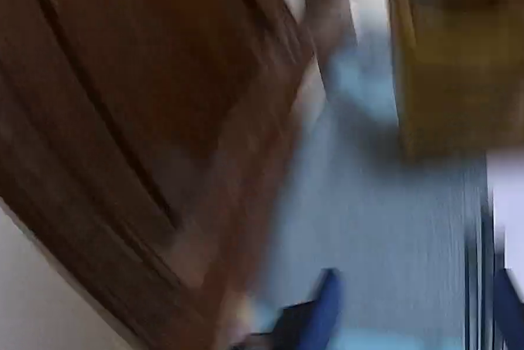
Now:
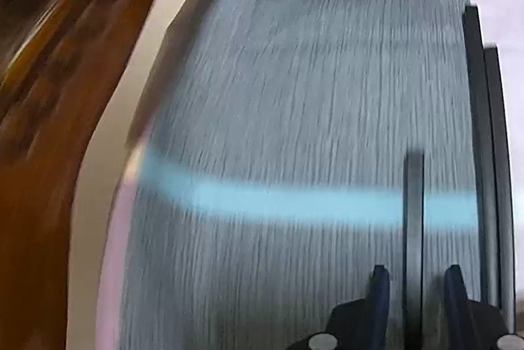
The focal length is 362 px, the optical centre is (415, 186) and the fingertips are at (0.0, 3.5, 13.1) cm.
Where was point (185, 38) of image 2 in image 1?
[269, 210]
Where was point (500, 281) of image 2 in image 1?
out of view
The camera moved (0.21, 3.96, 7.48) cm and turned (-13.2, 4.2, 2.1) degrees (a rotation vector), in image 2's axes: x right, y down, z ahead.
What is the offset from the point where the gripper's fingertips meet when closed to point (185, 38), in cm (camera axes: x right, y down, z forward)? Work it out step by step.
In image 1: (269, 210)
Lens distortion: too large to triangulate
Depth ~ 14.5 cm
Right of the camera ~ -11.7 cm
Down from the camera ~ -7.5 cm
From the fingertips = (right, down, depth) - fingertips = (-11.7, -7.5, 14.5) - (0.0, 3.5, 13.1) = (-11.7, -11.0, 1.4) cm
Between the fingers? no
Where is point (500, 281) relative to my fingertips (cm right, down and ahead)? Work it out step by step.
In image 1: out of view, so can't triangulate
Depth ~ 13.0 cm
Right of the camera ~ 3.2 cm
Down from the camera ~ 3.5 cm
From the fingertips = (right, down, depth) - fingertips = (3.2, 3.5, 13.0) - (0.0, 3.5, 13.1) = (3.2, 0.0, -0.1) cm
Between the fingers? maybe
